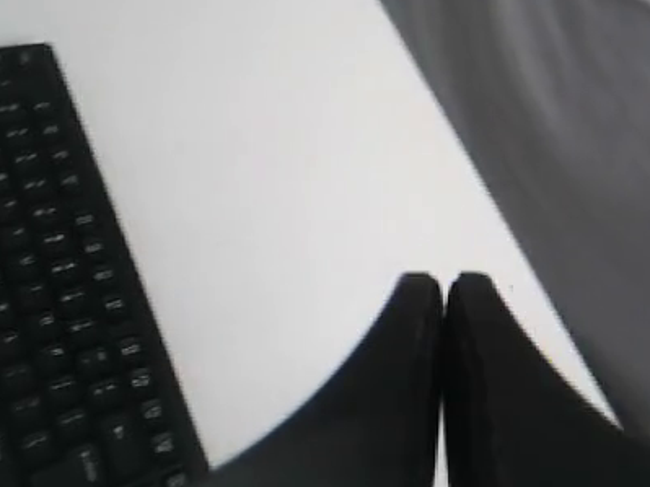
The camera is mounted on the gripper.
The gap from the gripper tips to the keyboard at pixel (20, 311) is around 40.5 cm.
